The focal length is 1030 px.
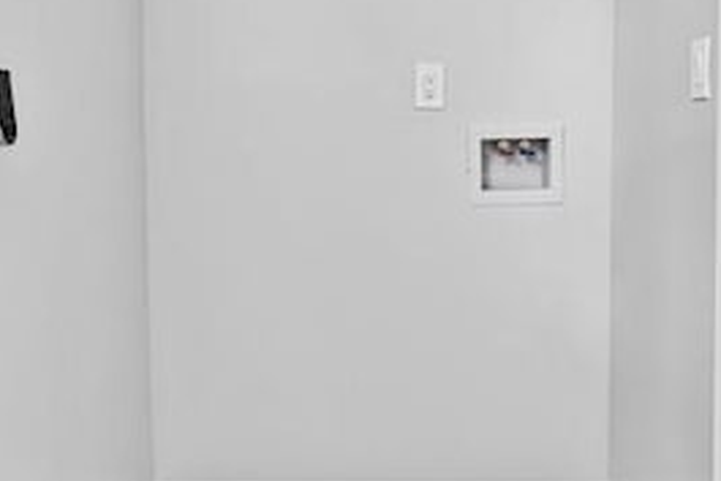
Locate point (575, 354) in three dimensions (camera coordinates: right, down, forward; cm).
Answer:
(61, 32, 296)

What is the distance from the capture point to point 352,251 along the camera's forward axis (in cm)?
292

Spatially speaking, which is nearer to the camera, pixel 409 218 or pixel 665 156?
pixel 665 156

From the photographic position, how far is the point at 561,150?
2.87 meters

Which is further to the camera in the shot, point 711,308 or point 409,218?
point 409,218

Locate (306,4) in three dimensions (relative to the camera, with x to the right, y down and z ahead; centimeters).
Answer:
(-15, -66, 282)

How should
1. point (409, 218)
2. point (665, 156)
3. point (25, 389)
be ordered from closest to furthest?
point (25, 389), point (665, 156), point (409, 218)

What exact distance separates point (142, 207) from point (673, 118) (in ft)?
4.65

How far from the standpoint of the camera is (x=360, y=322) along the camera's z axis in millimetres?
2940

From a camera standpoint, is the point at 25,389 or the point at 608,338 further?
the point at 608,338

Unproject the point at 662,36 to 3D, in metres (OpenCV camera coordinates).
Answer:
(0.72, -0.49, 2.42)

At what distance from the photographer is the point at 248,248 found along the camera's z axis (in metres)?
2.91

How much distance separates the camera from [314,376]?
2958mm

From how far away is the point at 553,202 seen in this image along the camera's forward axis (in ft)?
9.47

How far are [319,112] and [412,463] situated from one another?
103cm

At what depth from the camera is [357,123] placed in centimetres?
287

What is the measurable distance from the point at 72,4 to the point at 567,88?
141 cm

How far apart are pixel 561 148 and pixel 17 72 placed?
1.60 m

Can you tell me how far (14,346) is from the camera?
1.77m

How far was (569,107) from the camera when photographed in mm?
2863

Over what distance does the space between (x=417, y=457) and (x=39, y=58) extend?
164 cm

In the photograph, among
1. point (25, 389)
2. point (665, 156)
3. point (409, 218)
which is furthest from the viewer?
point (409, 218)

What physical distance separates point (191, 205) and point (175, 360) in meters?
0.44
